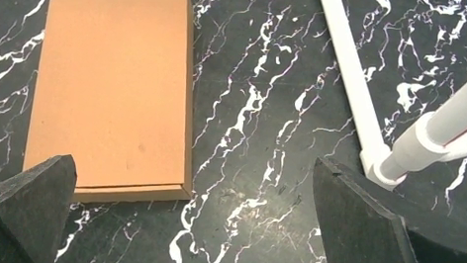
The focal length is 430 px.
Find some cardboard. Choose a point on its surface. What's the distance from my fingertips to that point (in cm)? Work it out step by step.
Where the fingertips would meet: pixel (190, 166), depth ≈ 14.9 cm
Cardboard: pixel (112, 105), depth ≈ 49.2 cm
Ahead = object depth - fingertip depth = 49.2 - 14.9 = 34.3 cm
Right of the fingertips ≈ -10.8 cm
Down from the fingertips ≈ -2.9 cm
Distance = √(ahead² + right² + down²) = √(34.3² + (-10.8)² + (-2.9)²) = 36.1 cm
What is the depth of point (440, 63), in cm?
53.9
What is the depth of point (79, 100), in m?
0.498
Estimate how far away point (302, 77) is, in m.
0.549
